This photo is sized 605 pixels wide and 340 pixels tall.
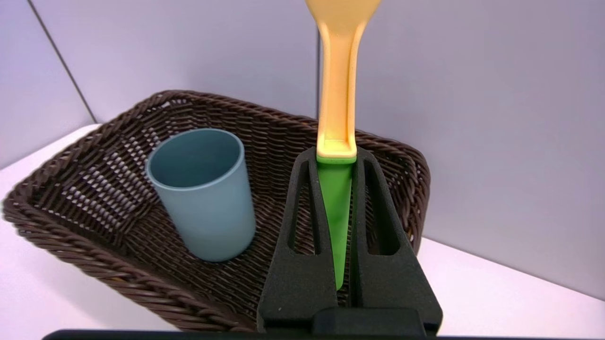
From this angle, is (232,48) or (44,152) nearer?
(232,48)

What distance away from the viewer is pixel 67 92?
461mm

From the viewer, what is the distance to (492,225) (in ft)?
0.907

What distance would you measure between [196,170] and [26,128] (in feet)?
1.114

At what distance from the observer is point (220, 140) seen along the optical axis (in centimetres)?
25.6

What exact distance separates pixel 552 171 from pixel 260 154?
25.1cm

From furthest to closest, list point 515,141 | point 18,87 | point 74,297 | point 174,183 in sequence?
point 18,87 → point 74,297 → point 174,183 → point 515,141

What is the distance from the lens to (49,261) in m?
0.305

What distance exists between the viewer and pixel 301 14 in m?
0.233

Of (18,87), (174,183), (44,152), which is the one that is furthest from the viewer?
(44,152)

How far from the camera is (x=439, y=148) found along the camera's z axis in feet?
0.831

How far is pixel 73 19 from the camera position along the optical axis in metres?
0.369

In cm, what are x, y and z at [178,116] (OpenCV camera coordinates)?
(-14.2, -6.3, 34.5)

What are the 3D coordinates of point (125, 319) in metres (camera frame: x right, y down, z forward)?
(-0.155, 0.127, 0.261)

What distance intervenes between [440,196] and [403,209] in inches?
3.46

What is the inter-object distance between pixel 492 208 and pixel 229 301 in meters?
0.243

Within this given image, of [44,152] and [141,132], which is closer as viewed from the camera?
[141,132]

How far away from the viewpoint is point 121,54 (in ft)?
1.205

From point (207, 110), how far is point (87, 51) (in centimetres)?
21.5

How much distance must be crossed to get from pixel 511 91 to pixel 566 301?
20.5 cm

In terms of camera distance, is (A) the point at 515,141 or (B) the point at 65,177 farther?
(B) the point at 65,177

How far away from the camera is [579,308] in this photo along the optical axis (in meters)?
0.266

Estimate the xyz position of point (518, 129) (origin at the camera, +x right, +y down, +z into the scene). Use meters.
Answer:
(0.153, -0.030, 0.217)
